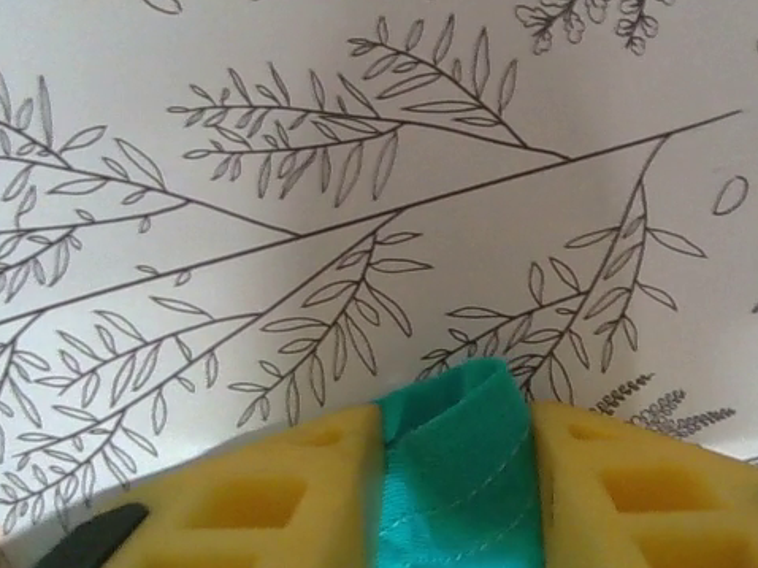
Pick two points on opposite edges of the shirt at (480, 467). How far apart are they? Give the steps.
Physical span ≈ 2.1 cm
Edge pixels: (386, 467), (535, 467)
Span in pixels = 535 - 386 = 149 px
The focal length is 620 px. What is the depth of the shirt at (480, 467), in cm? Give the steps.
Depth = focal length × physical span / span in pixels = 620 × 2.1 / 149 = 8.7 cm
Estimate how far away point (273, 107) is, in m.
0.088
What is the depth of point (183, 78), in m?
0.087
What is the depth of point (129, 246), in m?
0.092
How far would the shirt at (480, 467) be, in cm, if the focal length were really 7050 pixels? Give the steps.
Depth = focal length × physical span / span in pixels = 7050 × 2.1 / 149 = 99.4 cm
